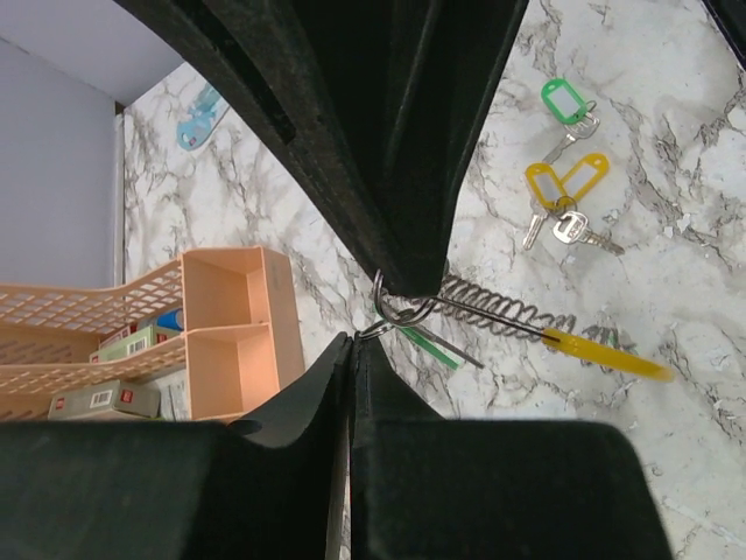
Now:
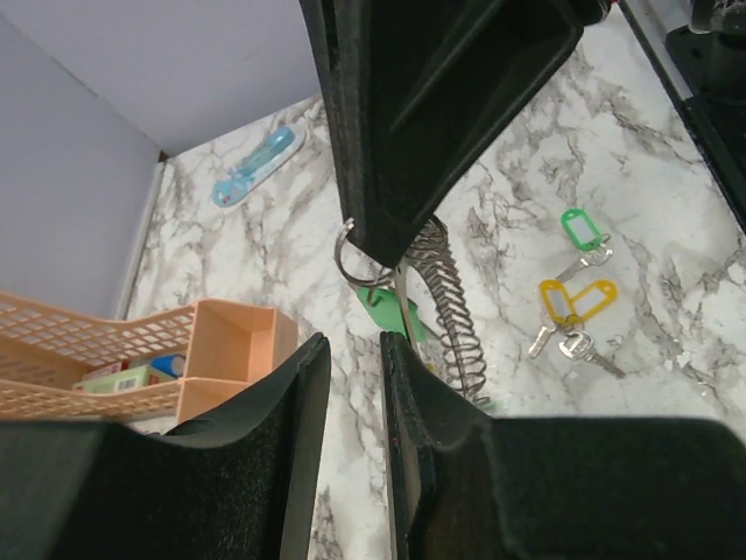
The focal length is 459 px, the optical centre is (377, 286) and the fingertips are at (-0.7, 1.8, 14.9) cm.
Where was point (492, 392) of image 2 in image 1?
[491, 290]
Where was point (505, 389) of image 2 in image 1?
[503, 285]
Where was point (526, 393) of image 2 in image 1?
[525, 286]
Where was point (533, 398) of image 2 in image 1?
[532, 290]
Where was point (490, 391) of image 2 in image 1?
[489, 289]
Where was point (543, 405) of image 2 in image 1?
[543, 295]
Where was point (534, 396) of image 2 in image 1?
[533, 287]
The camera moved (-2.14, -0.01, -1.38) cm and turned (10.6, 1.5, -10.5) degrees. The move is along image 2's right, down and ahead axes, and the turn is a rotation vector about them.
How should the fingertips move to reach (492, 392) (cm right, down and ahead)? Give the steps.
In image 1: (491, 290)
Lens distortion: small
Corrected for the turn = (491, 290) rotated by (-10.6, -1.5, 10.5) degrees = (470, 395)
Shift in x = 470 - 492 = -22 px
Pixels from centre = 470 - 377 = 93 px
Depth = (focal length × move right - pixels from centre × move ahead) / shift = (459 × (-2.14) - 93 × (-1.38)) / (-22) = (-982.26 - (-128.34)) / (-22) = -853.92 / (-22) = 38.8 cm
Right of the camera = (x - centre x) × depth / focal length = (492 - 377) × 38.8 / 459 = 9.7 cm
Down from the camera = (y - centre y) × depth / focal length = (392 - 286) × 38.8 / 459 = 9.0 cm
From the fingertips = (right, down, depth) - fingertips = (9.7, 9.0, 38.8) - (-0.7, 1.8, 14.9) = (10.4, 7.2, 23.9) cm
Between the fingers? no
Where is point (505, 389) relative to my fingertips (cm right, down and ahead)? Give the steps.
In image 1: (503, 285)
Lens distortion: small
Corrected for the turn = (503, 285) rotated by (-10.6, -1.5, 10.5) degrees = (483, 393)
Shift in x = 483 - 505 = -22 px
Pixels from centre = 483 - 377 = 106 px
Depth = (focal length × move right - pixels from centre × move ahead) / shift = (459 × (-2.14) - 106 × (-1.38)) / (-22) = (-982.26 - (-146.28)) / (-22) = -835.98 / (-22) = 38.0 cm
Right of the camera = (x - centre x) × depth / focal length = (505 - 377) × 38.0 / 459 = 10.6 cm
Down from the camera = (y - centre y) × depth / focal length = (389 - 286) × 38.0 / 459 = 8.5 cm
From the fingertips = (right, down, depth) - fingertips = (10.6, 8.5, 38.0) - (-0.7, 1.8, 14.9) = (11.3, 6.7, 23.1) cm
Between the fingers? no
